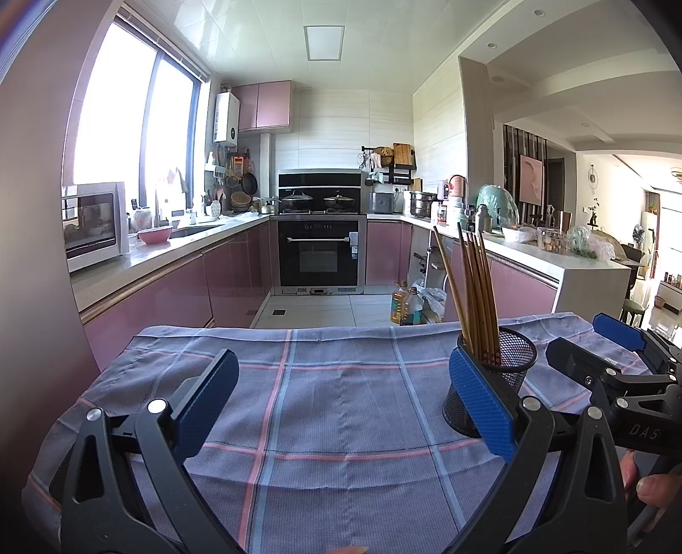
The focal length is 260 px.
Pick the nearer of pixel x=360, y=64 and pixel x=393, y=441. pixel x=393, y=441
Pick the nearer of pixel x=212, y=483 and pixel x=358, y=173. pixel x=212, y=483
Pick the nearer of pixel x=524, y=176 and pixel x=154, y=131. pixel x=154, y=131
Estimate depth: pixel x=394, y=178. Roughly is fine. 9 feet
